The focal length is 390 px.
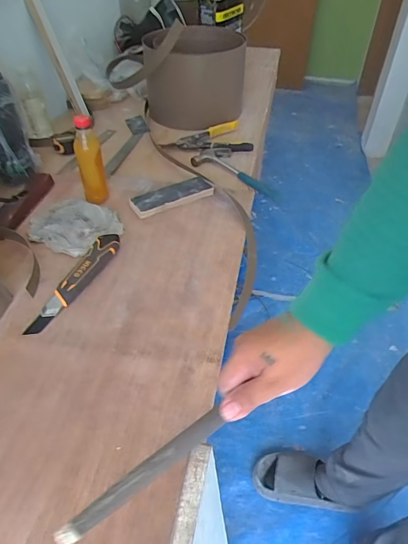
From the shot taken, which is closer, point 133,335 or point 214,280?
point 133,335

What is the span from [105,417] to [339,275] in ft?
1.137

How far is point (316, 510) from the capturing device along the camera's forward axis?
0.973 m

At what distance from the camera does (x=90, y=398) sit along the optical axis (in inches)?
20.49

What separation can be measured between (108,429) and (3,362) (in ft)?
0.603

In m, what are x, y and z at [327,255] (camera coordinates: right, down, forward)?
(0.124, -0.017, 0.393)

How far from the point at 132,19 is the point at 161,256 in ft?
4.315

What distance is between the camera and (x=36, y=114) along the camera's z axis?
102.1 cm

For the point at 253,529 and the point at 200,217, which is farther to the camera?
the point at 253,529

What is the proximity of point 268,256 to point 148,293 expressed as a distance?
3.429 feet

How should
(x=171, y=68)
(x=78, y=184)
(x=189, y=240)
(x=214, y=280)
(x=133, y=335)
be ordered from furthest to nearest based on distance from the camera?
(x=171, y=68)
(x=78, y=184)
(x=189, y=240)
(x=214, y=280)
(x=133, y=335)

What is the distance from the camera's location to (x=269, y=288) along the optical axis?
151.9 centimetres

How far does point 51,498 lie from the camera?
0.436m

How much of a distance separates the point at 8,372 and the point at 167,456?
1.021 ft

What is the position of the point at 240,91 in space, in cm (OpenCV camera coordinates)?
(12.2, -59.8, 129.2)

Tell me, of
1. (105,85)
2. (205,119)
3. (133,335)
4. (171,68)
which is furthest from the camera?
(205,119)

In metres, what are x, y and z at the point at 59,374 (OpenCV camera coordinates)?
(-0.200, 0.142, 0.542)

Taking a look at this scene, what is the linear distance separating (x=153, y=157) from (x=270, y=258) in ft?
2.615

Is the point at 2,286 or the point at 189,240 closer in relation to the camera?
the point at 2,286

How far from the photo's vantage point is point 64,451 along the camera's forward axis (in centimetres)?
47.3

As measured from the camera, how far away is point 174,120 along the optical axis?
134.2 centimetres

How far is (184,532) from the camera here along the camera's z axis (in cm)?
32.0

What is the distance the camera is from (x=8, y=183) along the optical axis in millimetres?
869
